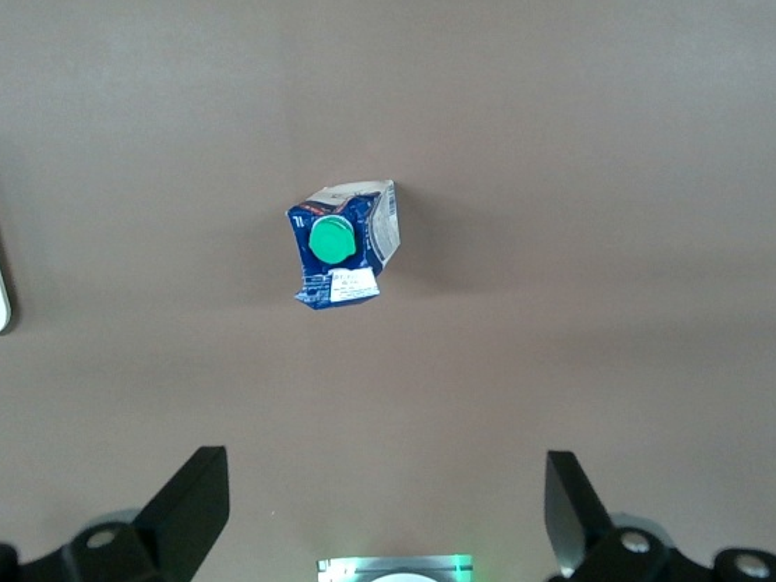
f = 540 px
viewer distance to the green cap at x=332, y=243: 389 millimeters
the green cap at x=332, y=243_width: 33 millimeters
